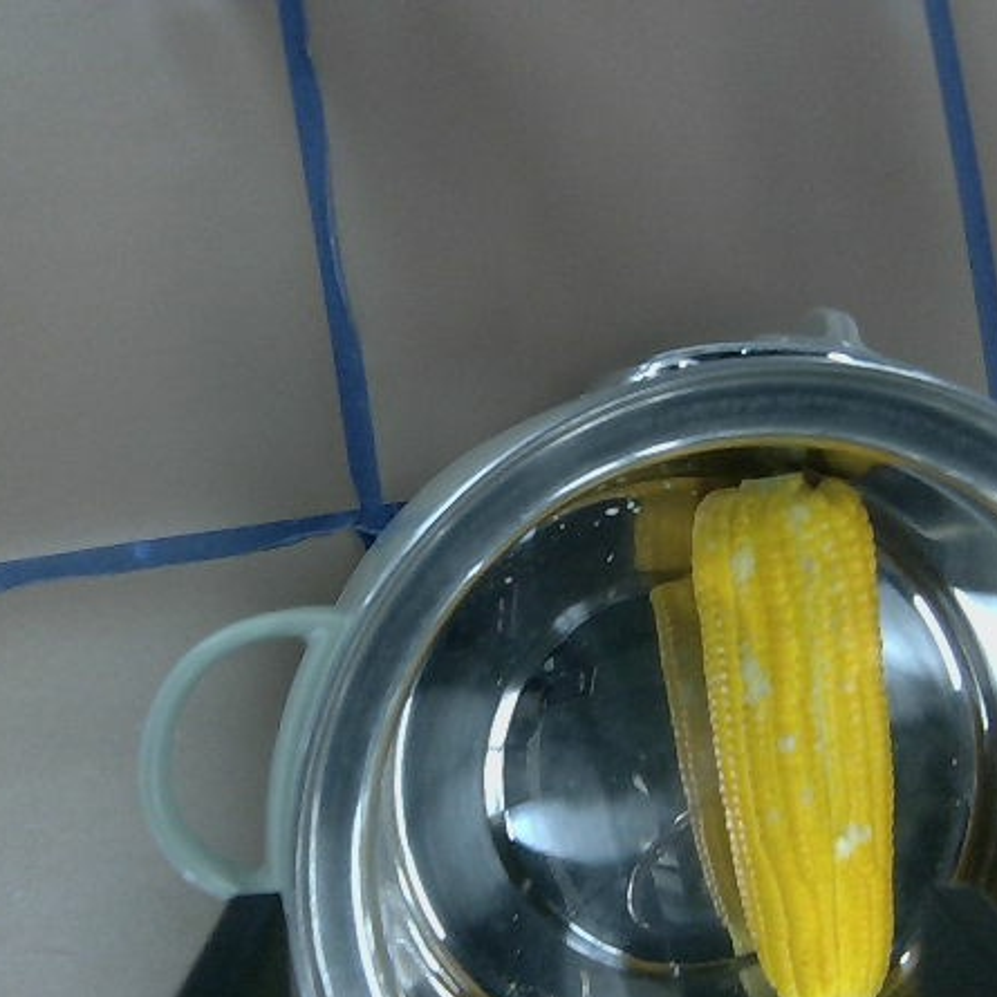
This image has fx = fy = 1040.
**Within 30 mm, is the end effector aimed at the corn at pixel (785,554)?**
no

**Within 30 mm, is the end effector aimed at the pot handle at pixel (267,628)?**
no

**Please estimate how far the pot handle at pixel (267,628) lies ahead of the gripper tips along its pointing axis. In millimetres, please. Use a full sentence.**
The fingertips would draw even with the pot handle at pixel (267,628) after a forward move of 83 mm.

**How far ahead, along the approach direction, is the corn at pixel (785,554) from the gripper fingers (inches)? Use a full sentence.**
Projected onto the approach axis, the distance from the fingertips to the corn at pixel (785,554) comes to 4.8 in.

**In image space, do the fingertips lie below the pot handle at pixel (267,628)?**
Yes.

